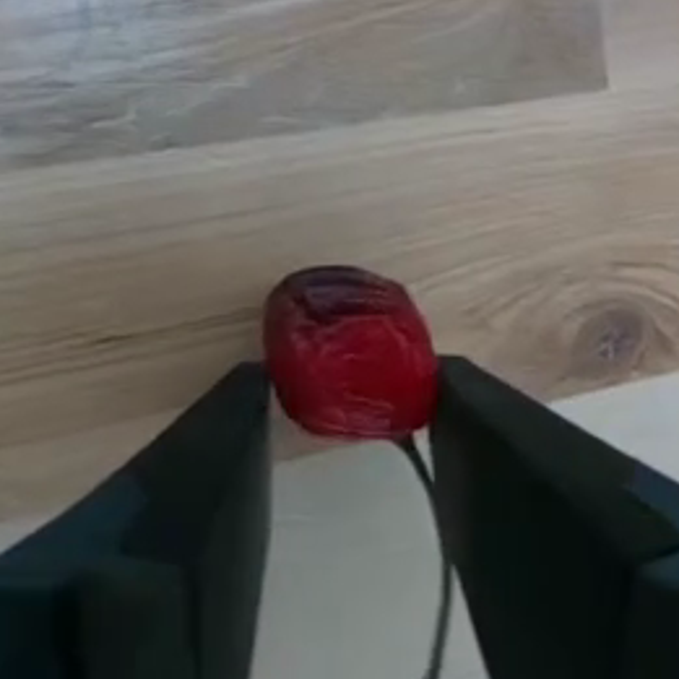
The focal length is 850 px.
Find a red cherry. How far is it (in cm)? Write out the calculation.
Position in the image: (349, 347)
Edge pixels: (266, 352), (433, 352)
Apparent span = 433 - 266 = 167 px
Physical span ≈ 1.9 cm
Depth = focal length · physical span / apparent span = 850 · 1.9 / 167 = 9.7 cm
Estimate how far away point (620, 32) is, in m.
0.12
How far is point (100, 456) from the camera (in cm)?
10.7
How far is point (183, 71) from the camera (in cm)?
10.7
